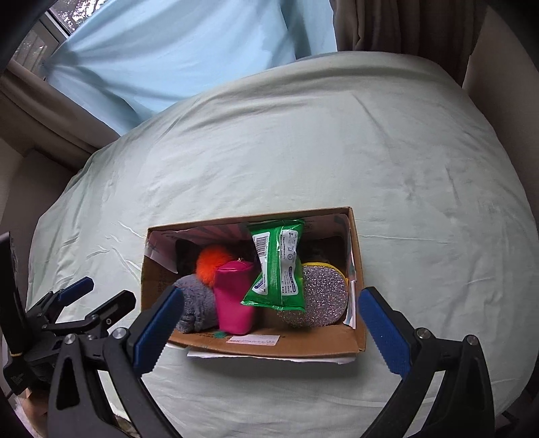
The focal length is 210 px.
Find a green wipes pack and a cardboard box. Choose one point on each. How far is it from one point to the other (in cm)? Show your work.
Green wipes pack: pixel (278, 288), depth: about 21.3 cm
Cardboard box: pixel (343, 338), depth: about 20.5 cm
Gap across the image: about 10.0 cm
Depth gap = 21.3 - 20.5 = 0.8 cm
Straight-line distance = sqrt(gap across the image^2 + depth gap^2) = sqrt(10.0^2 + 0.8^2) = 10.0 cm
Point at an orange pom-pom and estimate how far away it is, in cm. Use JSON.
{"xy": [214, 256], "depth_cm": 29.3}
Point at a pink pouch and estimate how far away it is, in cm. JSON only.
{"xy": [234, 277], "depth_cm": 25.2}
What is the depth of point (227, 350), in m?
0.205
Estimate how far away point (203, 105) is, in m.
0.481
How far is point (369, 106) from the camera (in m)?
0.357
